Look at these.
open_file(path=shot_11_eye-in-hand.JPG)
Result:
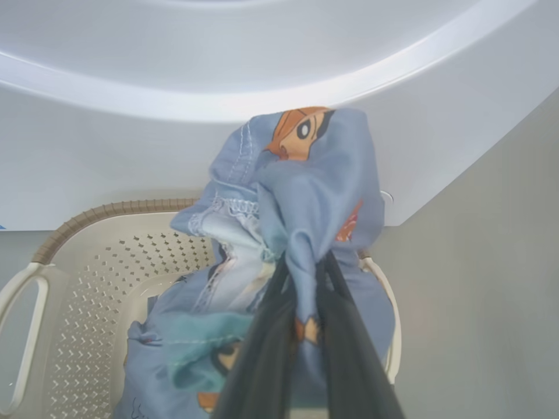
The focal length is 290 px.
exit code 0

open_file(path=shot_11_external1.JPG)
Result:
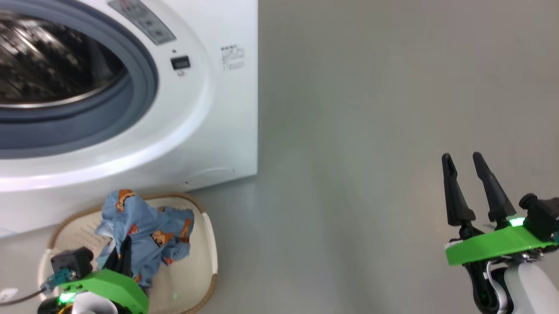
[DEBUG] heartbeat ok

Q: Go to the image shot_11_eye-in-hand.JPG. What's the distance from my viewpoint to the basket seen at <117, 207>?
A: The camera is separated from the basket seen at <117, 207> by 27.8 centimetres.
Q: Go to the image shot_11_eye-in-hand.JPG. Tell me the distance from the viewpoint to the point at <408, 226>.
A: The distance from the camera to the point at <408, 226> is 48.1 centimetres.
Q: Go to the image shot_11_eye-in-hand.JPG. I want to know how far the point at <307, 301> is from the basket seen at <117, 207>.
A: The distance separating the point at <307, 301> and the basket seen at <117, 207> is roughly 25.3 centimetres.
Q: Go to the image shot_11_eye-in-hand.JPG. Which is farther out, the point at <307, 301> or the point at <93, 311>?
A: Between the point at <307, 301> and the point at <93, 311>, the more distant from the lens is the point at <93, 311>.
